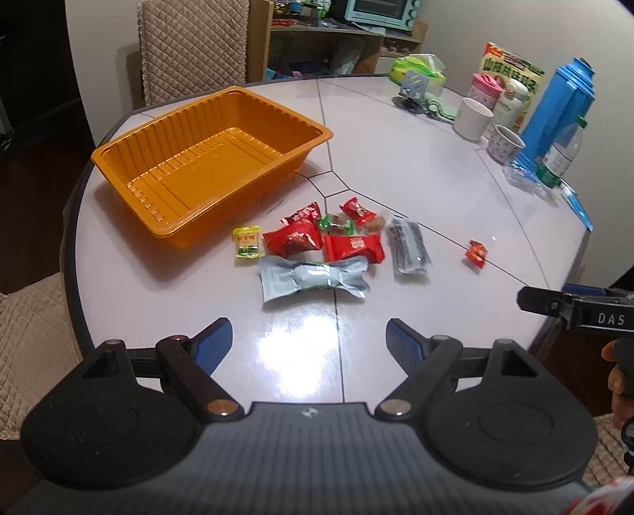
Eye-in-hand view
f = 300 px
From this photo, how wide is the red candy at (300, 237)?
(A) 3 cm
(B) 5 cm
A

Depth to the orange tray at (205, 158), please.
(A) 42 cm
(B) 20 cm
A

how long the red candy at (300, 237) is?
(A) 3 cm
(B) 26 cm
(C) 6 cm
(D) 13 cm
C

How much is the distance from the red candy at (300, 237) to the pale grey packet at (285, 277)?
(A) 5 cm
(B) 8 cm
A

